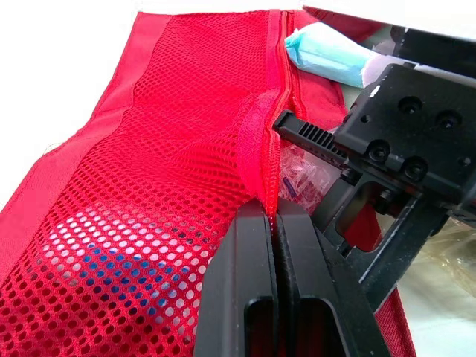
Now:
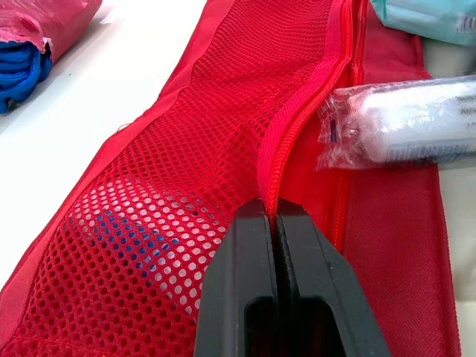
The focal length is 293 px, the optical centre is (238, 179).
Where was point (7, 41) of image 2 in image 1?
out of view
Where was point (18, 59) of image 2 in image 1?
out of view
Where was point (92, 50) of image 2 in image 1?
out of view
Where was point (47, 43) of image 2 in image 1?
out of view
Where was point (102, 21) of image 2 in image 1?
out of view
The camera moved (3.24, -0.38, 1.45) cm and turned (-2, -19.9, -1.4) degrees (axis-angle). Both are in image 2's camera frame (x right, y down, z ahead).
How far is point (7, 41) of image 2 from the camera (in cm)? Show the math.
Match in image 1: out of view, so can't triangulate
Estimated depth ≈ 27.2 cm
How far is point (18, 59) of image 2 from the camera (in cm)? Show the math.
Match in image 1: out of view, so can't triangulate
Estimated depth ≈ 28.8 cm
